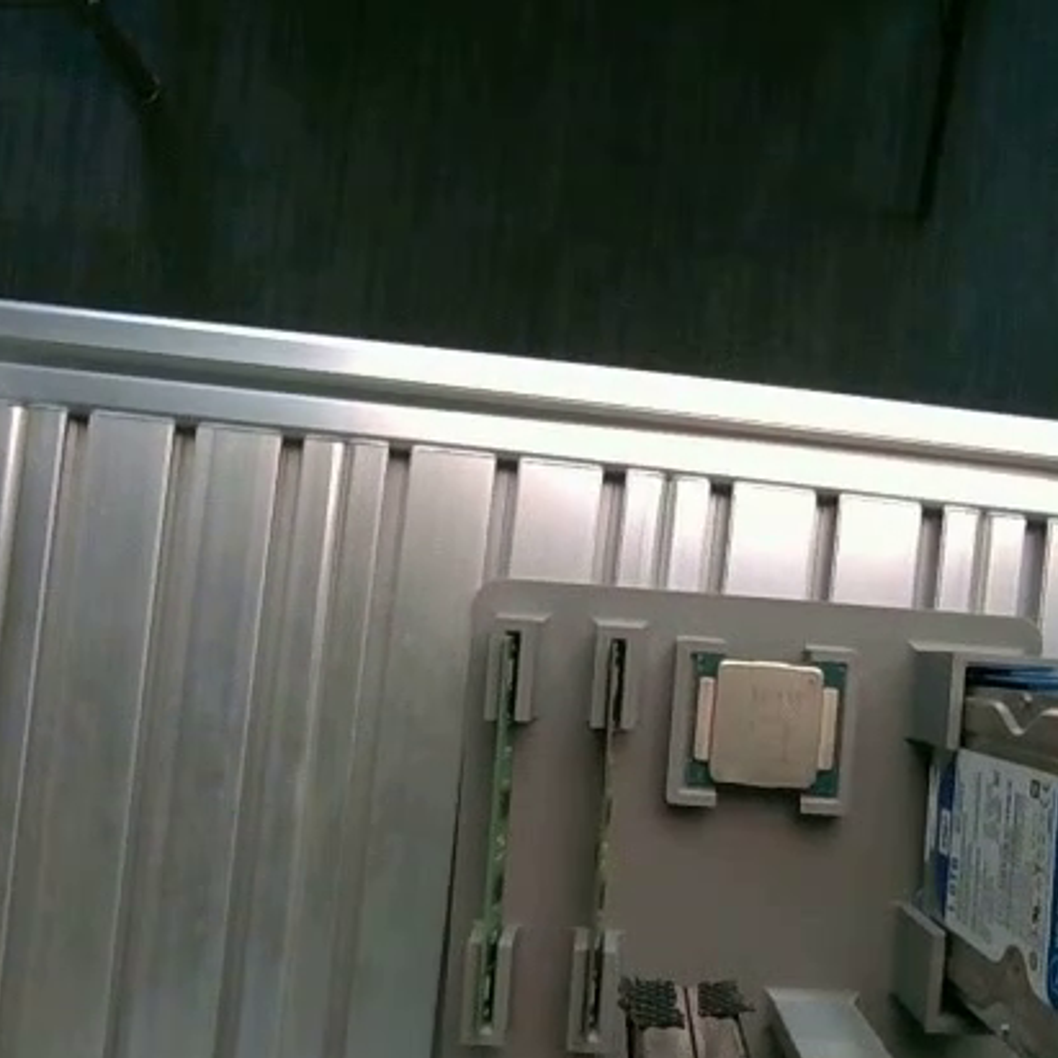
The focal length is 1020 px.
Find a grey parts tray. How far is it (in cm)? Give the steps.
Pixel: (701, 876)
Opposite edges: (459, 839), (919, 874)
Size in the image = √((919 − 459)² + (874 − 839)²) = 461 px
Real size ≈ 16.7 cm
Distance = focal length × real size ÷ size in the image = 1020 × 16.7 ÷ 461 = 37.0 cm
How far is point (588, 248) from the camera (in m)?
1.232
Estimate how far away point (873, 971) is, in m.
0.368
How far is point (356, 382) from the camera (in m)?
0.372
